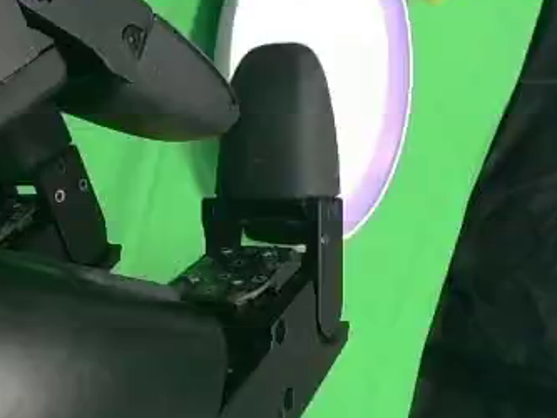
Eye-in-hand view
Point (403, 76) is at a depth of 434 millimetres.
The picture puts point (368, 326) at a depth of 482 millimetres.
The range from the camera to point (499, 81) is 656 millimetres.
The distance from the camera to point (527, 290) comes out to 870 millimetres.
